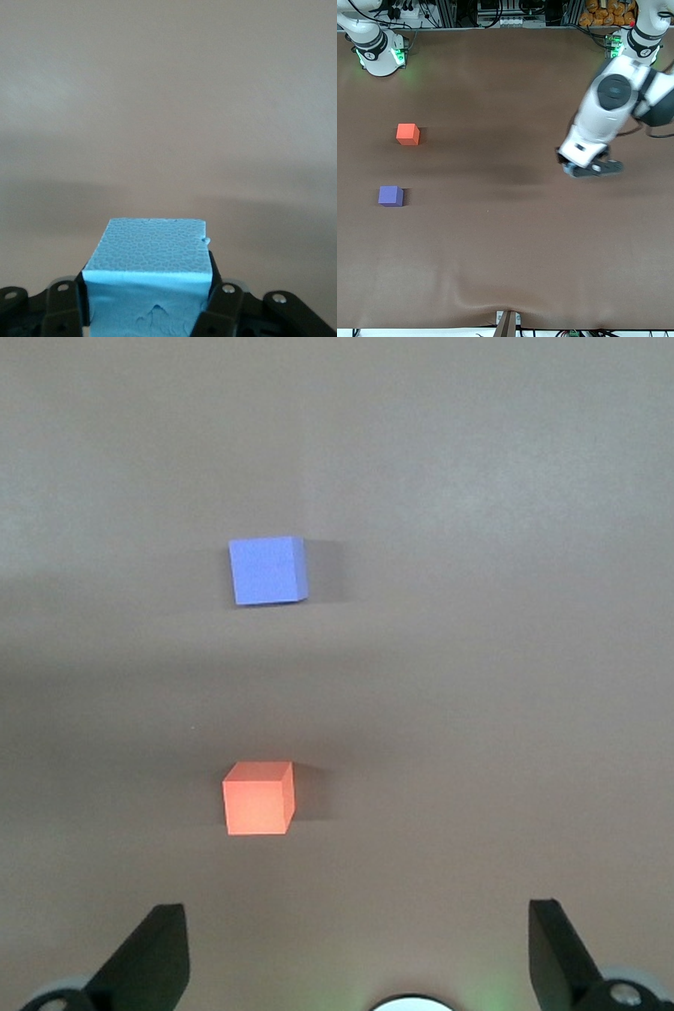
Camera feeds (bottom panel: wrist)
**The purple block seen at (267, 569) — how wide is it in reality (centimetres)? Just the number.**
7.1

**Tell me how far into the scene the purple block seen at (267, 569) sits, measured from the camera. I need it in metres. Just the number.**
0.544

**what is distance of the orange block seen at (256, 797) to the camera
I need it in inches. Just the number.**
23.7

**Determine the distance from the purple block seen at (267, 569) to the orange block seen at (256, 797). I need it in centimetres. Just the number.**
23.1

